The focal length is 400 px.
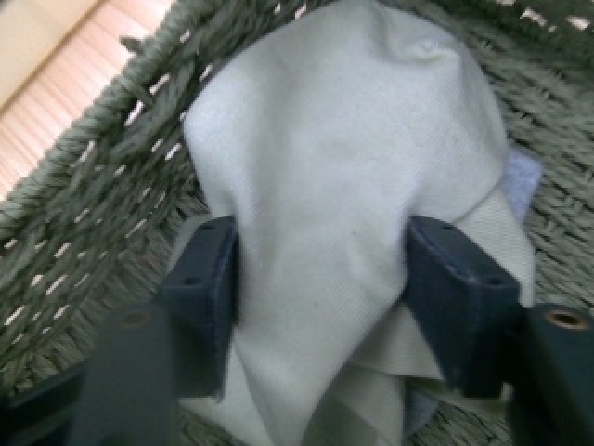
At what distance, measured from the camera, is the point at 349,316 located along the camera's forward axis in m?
0.09

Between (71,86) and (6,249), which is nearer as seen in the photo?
(6,249)

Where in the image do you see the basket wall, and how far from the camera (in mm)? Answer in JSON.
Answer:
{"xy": [80, 203], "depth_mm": 108}

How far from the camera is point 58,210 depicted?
0.338 feet

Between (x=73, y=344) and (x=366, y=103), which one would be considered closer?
(x=366, y=103)

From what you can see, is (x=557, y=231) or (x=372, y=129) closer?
(x=372, y=129)

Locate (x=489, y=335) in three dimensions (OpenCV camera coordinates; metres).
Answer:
(0.033, 0.019, 0.069)

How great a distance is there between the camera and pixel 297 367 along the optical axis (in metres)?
0.08

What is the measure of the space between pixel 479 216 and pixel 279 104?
5.3 centimetres

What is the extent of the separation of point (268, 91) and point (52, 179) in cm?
5.6

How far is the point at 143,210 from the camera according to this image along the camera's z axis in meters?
0.14

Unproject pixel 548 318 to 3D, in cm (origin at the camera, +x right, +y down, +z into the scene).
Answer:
(4.1, 1.6, 6.6)

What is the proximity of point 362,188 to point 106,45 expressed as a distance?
151 mm

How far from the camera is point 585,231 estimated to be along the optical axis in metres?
0.13

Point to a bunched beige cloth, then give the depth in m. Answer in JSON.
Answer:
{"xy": [340, 140], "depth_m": 0.092}

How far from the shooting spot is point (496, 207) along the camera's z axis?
9.4cm

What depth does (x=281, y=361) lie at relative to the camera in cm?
8.5

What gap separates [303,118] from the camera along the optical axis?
9.4 centimetres

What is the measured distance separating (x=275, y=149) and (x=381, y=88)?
2.8 cm
